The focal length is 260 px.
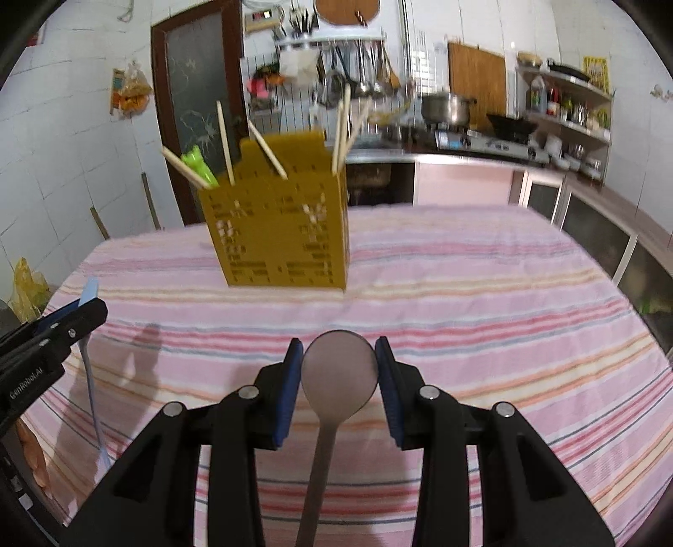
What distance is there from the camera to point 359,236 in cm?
36.8

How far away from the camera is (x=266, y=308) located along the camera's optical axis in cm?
26.7

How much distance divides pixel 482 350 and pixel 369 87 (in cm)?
137.5

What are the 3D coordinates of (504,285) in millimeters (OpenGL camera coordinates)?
(198, -11, -263)

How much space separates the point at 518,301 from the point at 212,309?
1.143 ft

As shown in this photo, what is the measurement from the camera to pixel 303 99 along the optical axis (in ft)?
3.940

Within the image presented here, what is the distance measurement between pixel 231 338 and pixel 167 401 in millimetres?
93

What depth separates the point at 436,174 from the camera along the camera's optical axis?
3.208 feet

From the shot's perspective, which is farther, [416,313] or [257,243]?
[257,243]

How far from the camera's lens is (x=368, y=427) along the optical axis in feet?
0.528

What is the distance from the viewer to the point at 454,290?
0.265 m

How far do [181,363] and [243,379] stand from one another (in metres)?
0.074

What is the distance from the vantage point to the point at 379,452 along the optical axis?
0.144 m

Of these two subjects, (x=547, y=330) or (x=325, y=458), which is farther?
(x=547, y=330)

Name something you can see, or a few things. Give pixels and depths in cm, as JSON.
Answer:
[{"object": "pot", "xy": [446, 107], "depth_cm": 91.6}, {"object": "dark brown spoon", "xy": [339, 370], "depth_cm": 11.5}, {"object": "dark door", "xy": [194, 110], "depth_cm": 118.3}, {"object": "green utensil", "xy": [198, 166], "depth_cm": 22.3}]

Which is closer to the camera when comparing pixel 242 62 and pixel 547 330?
pixel 547 330

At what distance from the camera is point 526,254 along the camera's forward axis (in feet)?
1.006

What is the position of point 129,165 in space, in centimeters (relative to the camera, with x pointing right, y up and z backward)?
(-139.4, 73.6, -119.4)
